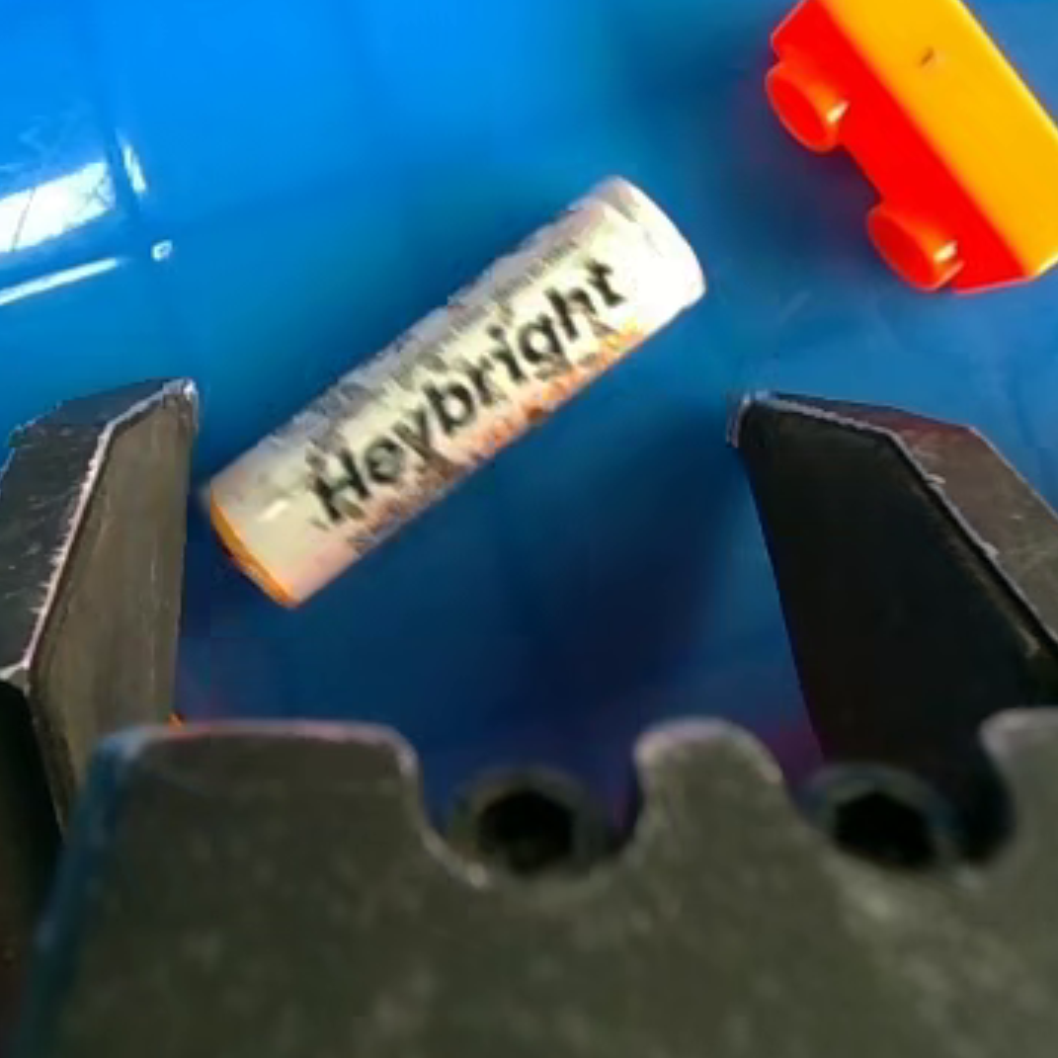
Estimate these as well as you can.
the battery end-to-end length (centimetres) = 4.6
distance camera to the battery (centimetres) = 9.8
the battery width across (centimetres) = 1.2
